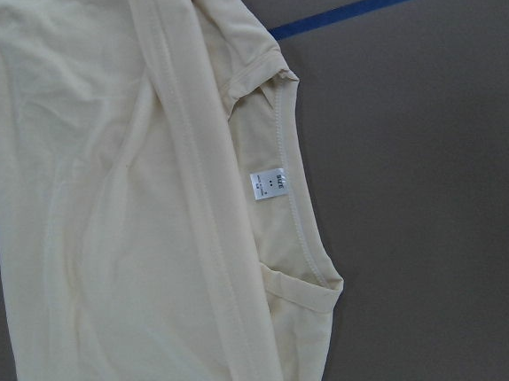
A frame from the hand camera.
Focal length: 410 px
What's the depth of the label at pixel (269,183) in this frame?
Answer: 0.313 m
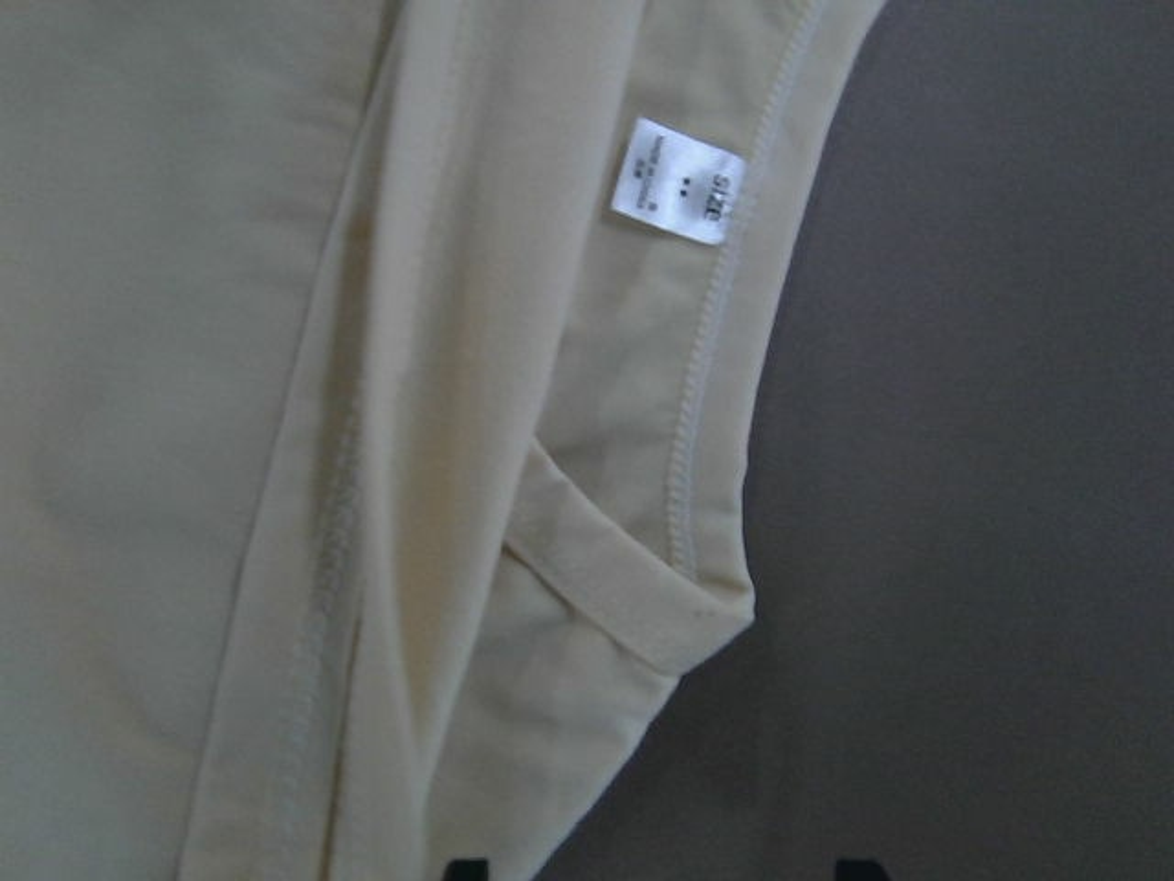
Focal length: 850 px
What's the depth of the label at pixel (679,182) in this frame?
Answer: 0.182 m
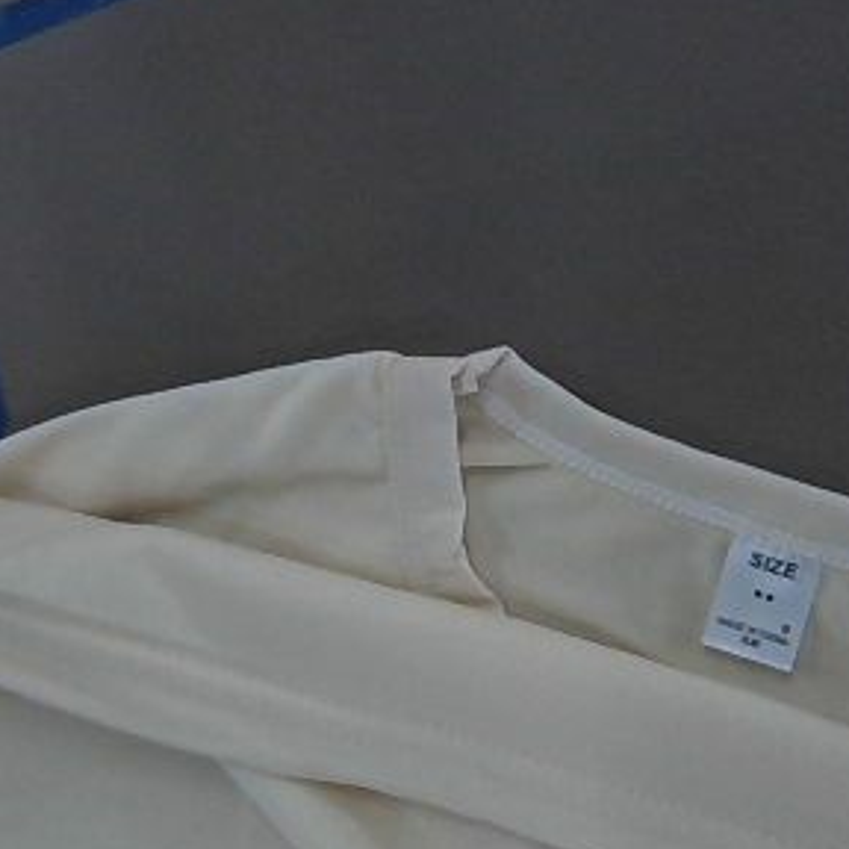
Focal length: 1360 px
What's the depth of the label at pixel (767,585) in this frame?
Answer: 0.305 m
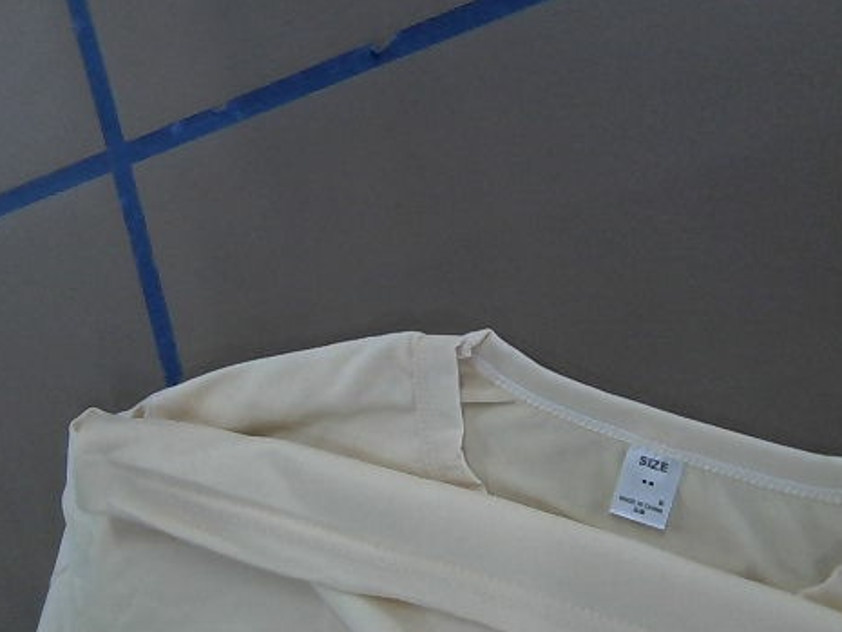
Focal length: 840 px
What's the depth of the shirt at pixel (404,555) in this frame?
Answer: 0.324 m
